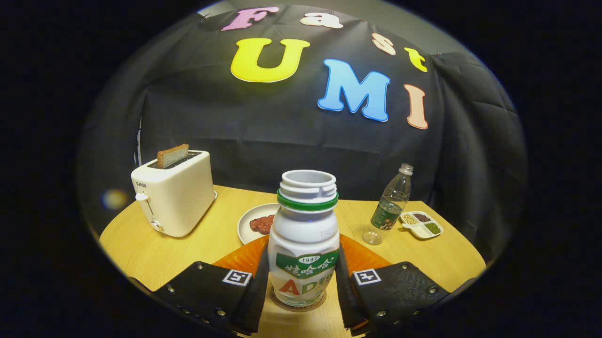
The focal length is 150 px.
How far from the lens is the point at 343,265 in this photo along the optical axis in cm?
8.4

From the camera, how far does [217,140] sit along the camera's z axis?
19.85 inches

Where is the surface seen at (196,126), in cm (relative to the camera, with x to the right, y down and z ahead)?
(-42.4, -21.6, 46.5)

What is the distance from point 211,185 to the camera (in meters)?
0.387

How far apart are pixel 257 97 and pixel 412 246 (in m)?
0.738

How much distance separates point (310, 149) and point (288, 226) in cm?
51.2

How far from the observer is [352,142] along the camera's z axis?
23.77 inches

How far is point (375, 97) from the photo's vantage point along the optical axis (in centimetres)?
55.2

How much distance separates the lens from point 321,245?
9.2 cm

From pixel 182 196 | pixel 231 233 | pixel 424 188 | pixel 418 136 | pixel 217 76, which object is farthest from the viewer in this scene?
pixel 424 188

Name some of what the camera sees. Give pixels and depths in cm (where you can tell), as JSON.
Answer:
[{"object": "white plate", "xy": [250, 215], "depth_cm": 36.0}, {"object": "orange ribbed mat", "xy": [242, 258], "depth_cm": 9.0}, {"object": "cream toaster", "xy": [171, 199]}, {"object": "clear water bottle", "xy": [393, 204]}, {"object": "wooden worktop", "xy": [216, 234], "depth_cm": 28.3}, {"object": "round brown coaster", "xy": [299, 306]}]

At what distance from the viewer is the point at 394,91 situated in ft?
1.817

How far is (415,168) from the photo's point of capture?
0.715m

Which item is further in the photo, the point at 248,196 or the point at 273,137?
the point at 273,137

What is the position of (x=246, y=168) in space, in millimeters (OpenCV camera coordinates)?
(-225, -28, 565)

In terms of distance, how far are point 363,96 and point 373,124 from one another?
15.0 centimetres

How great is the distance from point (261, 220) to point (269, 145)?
324mm

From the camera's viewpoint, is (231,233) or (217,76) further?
(217,76)
